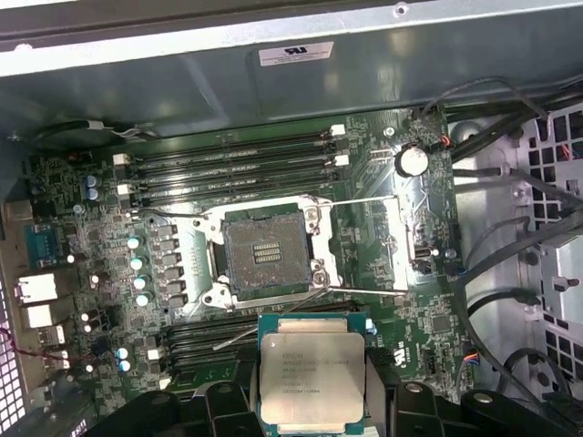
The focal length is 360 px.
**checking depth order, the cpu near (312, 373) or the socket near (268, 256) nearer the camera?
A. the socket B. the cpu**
B.

